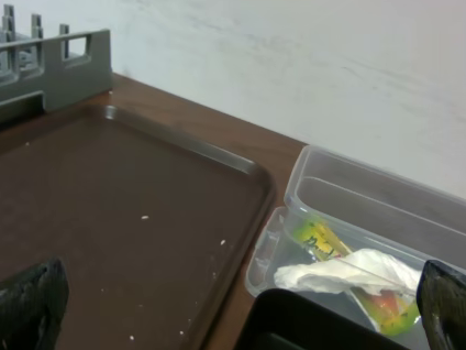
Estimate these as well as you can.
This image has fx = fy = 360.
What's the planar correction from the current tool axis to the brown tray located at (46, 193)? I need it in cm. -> Left by 19.0 cm and down by 10.4 cm.
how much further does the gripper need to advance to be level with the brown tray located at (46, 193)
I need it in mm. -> 233 mm.
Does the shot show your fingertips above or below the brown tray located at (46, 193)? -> Below.
